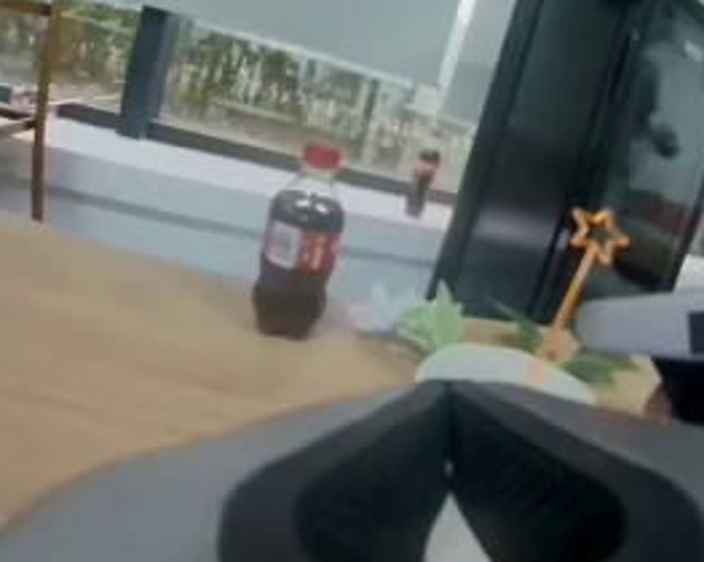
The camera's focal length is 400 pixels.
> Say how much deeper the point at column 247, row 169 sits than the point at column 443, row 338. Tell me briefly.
710 mm more distance.
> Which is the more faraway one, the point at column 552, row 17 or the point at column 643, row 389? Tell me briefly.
The farther one is the point at column 552, row 17.
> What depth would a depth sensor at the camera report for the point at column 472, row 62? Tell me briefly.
984 mm, roughly.
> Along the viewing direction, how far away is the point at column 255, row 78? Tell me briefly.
It's roughly 1057 mm from the lens.
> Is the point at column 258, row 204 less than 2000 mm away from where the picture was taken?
Yes.
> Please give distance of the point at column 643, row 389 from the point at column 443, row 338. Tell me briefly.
About 233 mm.
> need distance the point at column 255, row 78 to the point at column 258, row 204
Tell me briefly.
About 435 mm apart.
